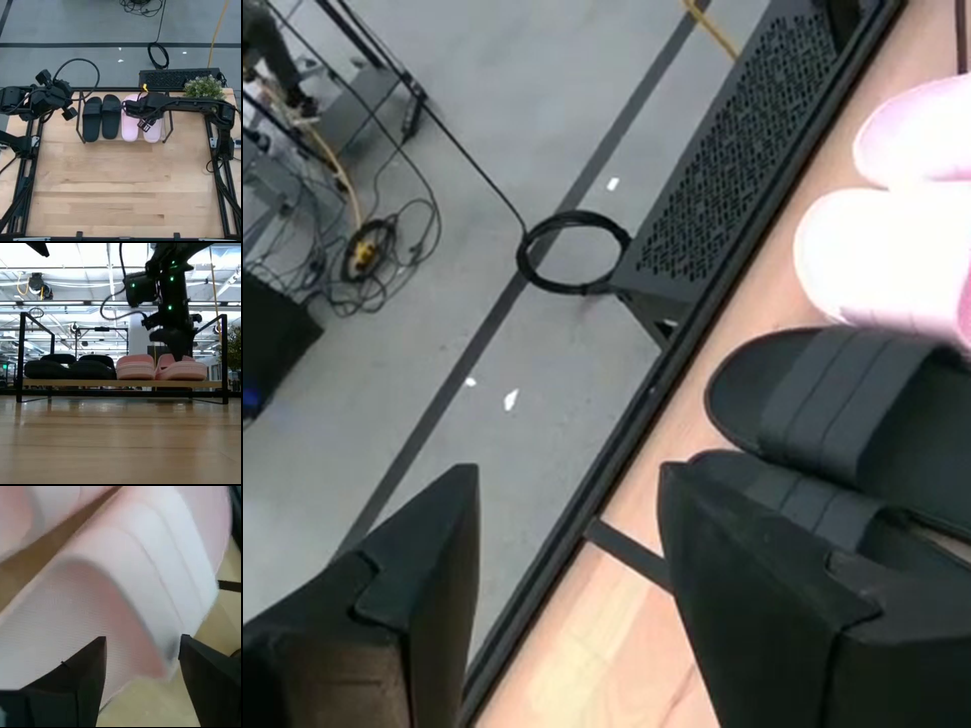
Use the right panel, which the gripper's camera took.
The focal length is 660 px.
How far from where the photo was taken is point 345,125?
9.525 feet

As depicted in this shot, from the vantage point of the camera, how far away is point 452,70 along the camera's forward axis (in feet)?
9.78

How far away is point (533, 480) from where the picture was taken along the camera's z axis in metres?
1.68

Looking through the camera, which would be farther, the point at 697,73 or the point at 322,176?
the point at 322,176

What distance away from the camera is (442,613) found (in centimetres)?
7.1

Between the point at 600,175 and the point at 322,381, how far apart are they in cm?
123.4

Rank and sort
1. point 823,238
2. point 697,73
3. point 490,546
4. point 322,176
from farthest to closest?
1. point 322,176
2. point 697,73
3. point 490,546
4. point 823,238

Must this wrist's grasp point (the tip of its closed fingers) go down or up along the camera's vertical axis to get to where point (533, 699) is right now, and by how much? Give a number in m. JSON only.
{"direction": "down", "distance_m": 0.222}

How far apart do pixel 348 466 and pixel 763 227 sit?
5.894ft

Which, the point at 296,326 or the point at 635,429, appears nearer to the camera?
the point at 635,429

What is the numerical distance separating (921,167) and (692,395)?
0.697 feet

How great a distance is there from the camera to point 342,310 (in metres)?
2.45

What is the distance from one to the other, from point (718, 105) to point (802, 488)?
0.83m

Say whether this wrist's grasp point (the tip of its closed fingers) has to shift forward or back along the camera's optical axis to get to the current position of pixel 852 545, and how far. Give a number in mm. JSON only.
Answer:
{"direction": "forward", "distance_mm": 216}

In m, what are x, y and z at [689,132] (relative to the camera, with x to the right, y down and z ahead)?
(0.243, -0.711, 2.077)

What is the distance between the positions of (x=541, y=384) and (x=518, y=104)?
53.55 inches

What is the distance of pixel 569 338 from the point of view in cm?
184.7

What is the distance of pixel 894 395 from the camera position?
363 millimetres

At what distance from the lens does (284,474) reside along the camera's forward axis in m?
2.15

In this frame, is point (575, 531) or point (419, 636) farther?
point (575, 531)

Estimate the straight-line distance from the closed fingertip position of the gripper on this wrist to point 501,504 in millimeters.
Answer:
1635

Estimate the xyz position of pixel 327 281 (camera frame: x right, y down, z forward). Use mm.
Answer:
(-1174, -345, 2612)

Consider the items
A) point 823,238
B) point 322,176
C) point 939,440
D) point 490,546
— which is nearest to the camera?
point 939,440

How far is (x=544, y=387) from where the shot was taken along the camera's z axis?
71.19 inches

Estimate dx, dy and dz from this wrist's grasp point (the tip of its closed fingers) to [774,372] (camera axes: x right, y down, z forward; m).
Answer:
(0.109, -0.014, 0.319)

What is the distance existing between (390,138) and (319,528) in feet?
6.03

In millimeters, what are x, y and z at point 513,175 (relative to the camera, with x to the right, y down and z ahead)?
(-349, -694, 2388)
